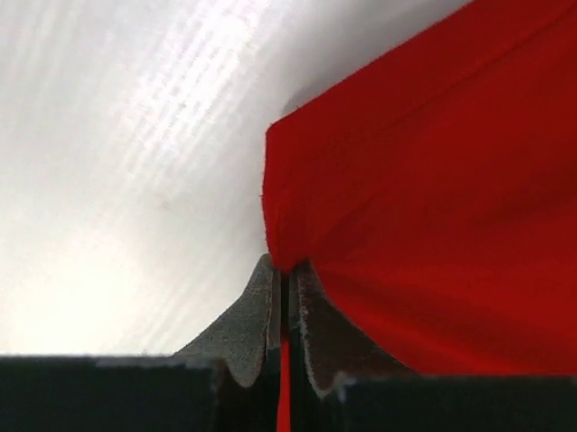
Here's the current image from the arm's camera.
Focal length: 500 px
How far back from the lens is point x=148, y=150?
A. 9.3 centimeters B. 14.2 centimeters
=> B.
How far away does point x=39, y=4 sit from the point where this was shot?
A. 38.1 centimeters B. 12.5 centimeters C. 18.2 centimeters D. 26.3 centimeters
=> B.
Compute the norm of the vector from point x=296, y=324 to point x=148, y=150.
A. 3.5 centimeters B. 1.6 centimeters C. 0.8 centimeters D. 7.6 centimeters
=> D.
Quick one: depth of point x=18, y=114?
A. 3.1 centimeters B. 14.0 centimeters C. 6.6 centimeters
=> B.
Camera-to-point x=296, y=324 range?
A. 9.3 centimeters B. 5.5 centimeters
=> A.
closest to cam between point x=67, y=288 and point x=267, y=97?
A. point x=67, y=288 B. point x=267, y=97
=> B.
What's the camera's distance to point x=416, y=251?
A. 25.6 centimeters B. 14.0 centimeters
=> B.
